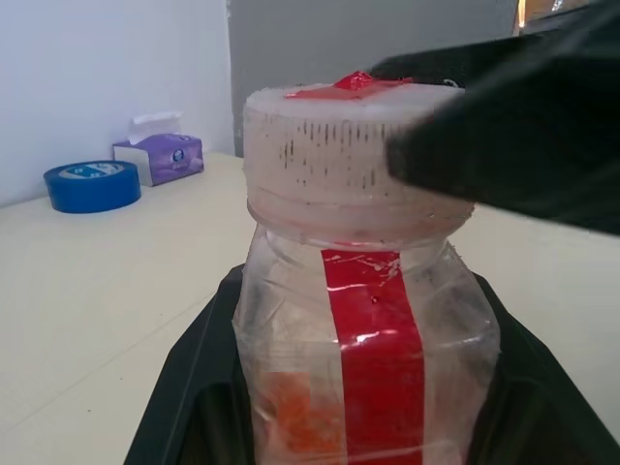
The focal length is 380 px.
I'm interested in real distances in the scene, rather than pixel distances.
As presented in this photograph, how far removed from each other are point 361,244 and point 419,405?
2.6 centimetres

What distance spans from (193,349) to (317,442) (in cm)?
2.5

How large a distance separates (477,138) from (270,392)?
0.166ft

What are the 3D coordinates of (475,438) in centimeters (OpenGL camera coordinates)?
(2.8, -3.4, -6.3)

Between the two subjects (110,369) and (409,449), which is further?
(110,369)

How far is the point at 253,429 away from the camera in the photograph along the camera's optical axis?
63 mm

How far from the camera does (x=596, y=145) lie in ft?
0.161

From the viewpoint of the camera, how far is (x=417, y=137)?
6.1 centimetres

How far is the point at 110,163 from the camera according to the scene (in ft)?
1.927

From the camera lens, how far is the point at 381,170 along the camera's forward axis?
60 mm

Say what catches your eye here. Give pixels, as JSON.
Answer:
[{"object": "small clear bottle", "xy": [364, 321]}]

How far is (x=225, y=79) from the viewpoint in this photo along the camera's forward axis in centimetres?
81.9

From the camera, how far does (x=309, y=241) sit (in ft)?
0.202

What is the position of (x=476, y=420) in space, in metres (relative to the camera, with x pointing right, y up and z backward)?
(0.028, -0.031, -0.063)

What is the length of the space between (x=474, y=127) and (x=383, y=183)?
0.016m

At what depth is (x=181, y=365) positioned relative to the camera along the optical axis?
0.205 ft

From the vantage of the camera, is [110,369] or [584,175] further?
[110,369]
